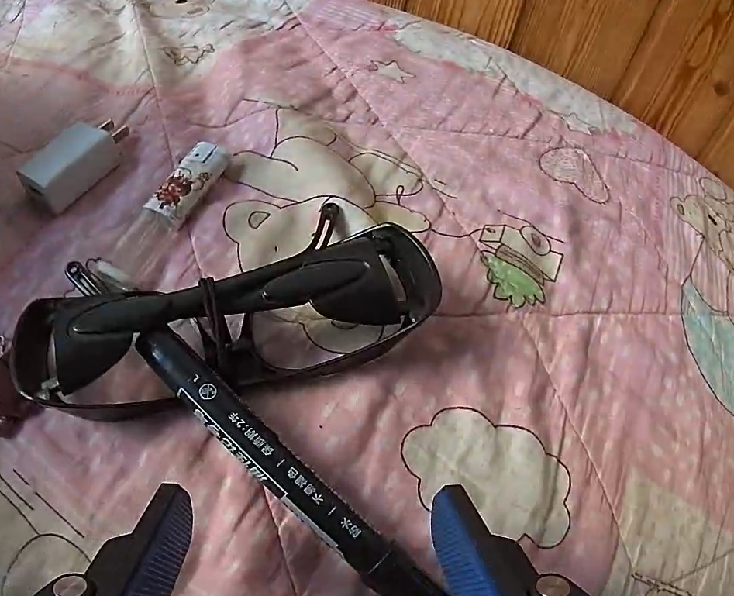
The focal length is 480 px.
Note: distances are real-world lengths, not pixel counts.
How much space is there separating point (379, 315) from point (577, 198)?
15.5 centimetres

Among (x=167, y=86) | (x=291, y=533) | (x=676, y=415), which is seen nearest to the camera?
(x=291, y=533)

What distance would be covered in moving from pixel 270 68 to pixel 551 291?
20.4 centimetres

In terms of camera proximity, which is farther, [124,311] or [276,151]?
[276,151]

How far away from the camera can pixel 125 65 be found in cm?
25.9

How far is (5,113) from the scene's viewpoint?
0.740ft

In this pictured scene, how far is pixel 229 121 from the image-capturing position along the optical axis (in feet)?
0.75

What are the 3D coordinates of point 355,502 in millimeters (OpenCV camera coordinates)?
(-3, 63, 139)

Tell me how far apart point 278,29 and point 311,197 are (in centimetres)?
18.4

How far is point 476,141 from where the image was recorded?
0.832 feet

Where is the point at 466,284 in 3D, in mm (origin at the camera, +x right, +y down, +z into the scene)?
(41, -6, 194)

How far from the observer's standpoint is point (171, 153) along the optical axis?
0.688ft

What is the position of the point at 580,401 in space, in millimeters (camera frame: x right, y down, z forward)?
(86, 38, 174)

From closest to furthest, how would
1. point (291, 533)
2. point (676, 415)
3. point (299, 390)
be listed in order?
1. point (291, 533)
2. point (299, 390)
3. point (676, 415)

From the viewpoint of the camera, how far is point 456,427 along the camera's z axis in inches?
6.26

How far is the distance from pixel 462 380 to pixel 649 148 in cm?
26.5

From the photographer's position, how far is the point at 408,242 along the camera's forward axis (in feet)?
0.55

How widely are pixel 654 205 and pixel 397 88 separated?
0.573 feet

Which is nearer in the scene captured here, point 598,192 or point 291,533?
point 291,533

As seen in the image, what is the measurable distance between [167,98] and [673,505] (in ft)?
1.04

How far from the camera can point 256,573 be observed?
0.12 metres

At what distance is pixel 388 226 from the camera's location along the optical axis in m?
0.17

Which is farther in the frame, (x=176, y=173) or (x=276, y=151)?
(x=276, y=151)
